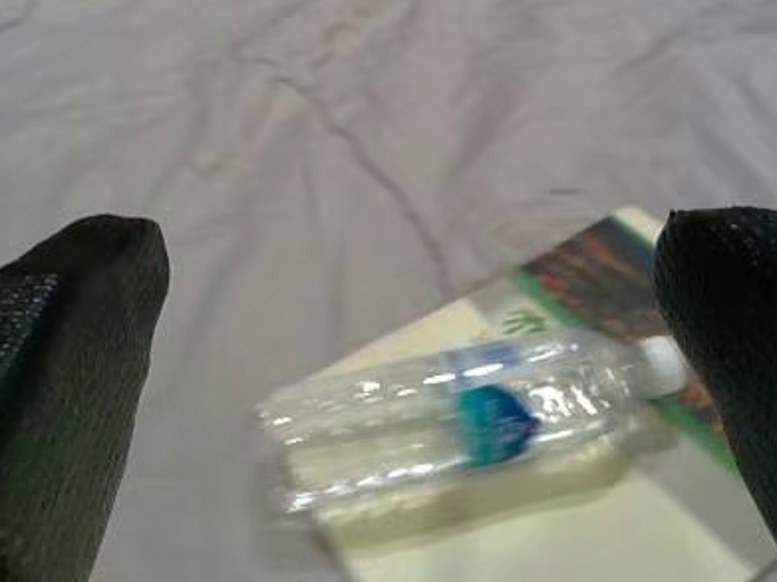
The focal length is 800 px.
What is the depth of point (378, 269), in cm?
49.9
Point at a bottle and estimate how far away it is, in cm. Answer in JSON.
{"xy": [356, 436], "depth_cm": 39.5}
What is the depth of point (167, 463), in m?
0.403
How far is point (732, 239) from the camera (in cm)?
8.6
